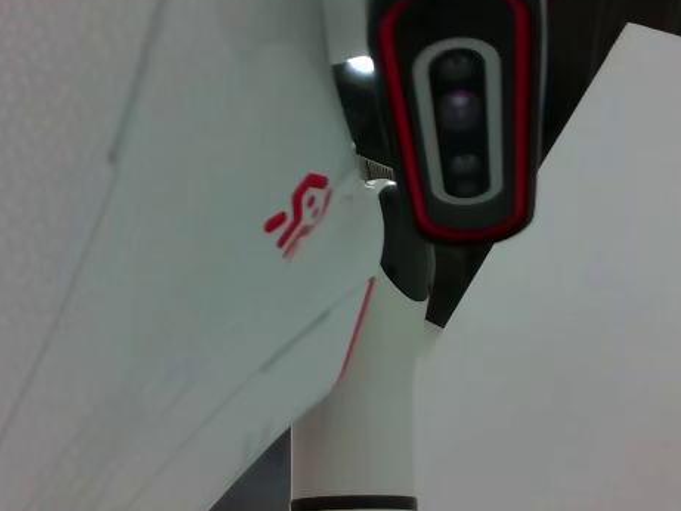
Q1. Depth reading at the spot at (113, 460)?
A1. 10.5 in

Q2. Could you figure out which of the spot at (294, 279) and the spot at (532, 19) is farther away?
A2. The spot at (294, 279)

Q3. For the spot at (253, 58) and the spot at (460, 418), which is farther from the camera?
A3. The spot at (460, 418)

Q4. how far is it the spot at (113, 460) to the spot at (532, 19)
A4. 6.8 in

Q5. What's the distance from my viewpoint to the spot at (79, 191)?
A5. 8.1 in

Q6. Estimate the distance from the camera to the spot at (477, 18).
A6. 9.3 in

